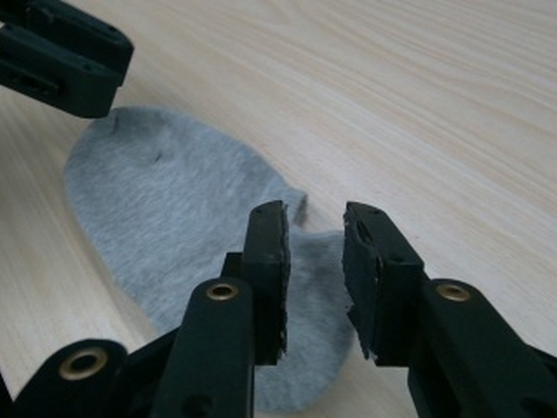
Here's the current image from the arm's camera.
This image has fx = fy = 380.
Please tell me the depth of pixel (x=321, y=187) as seen from the camera. Measure in cm.

Around 18 cm.

Which of the two, pixel (x=317, y=349) or pixel (x=232, y=30), is further from the camera?

Farther: pixel (x=232, y=30)

Estimate the camera's range to pixel (x=470, y=248). Measure in cm.

About 16 cm.

Tell me how far into the scene pixel (x=284, y=138) sits, measured from the camera. Measure in cm.

20 cm, roughly.

the camera and pixel (x=61, y=87) more than 11 cm apart? Reply YES or NO.

YES.

